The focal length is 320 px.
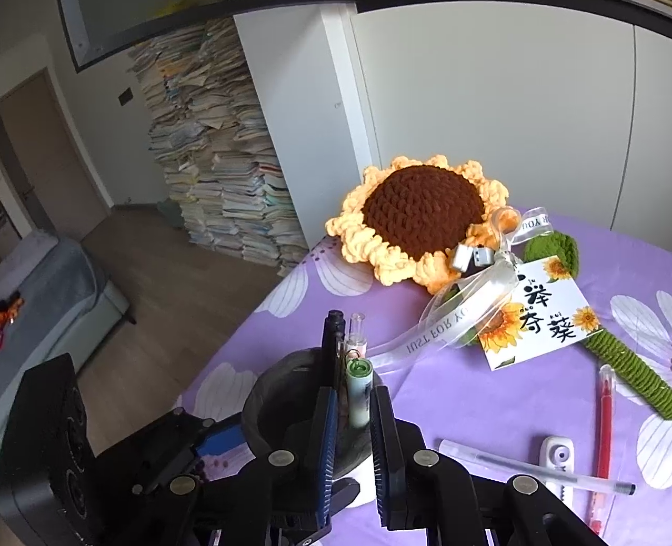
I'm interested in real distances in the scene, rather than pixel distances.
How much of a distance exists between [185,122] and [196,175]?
27.0 cm

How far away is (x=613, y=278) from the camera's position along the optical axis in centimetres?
25.9

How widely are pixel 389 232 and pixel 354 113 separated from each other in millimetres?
419

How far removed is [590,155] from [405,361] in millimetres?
516

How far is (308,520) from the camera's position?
0.189 feet

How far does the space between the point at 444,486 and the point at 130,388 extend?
129.1cm

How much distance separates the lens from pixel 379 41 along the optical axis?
0.509 meters

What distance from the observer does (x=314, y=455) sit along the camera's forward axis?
0.246 ft

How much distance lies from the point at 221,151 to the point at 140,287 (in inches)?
36.53

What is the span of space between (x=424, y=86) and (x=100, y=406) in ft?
4.776

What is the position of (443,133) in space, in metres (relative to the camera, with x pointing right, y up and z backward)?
(0.206, 0.282, -0.577)

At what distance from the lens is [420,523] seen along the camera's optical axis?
0.057m

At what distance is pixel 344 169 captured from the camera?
69.8 cm

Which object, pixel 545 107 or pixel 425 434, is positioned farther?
pixel 545 107

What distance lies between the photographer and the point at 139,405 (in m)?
0.926

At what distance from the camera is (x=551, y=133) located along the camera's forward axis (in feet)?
1.464

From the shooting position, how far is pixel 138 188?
237.6cm

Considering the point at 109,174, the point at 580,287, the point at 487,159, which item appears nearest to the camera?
the point at 580,287

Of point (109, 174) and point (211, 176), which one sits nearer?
point (211, 176)

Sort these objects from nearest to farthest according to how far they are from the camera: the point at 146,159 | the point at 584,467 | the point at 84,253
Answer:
the point at 584,467 < the point at 84,253 < the point at 146,159

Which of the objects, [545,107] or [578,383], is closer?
[578,383]

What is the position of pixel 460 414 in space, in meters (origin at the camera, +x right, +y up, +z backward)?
(0.091, -0.103, -0.210)

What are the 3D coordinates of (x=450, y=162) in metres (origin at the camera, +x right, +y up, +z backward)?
(0.230, 0.232, -0.611)
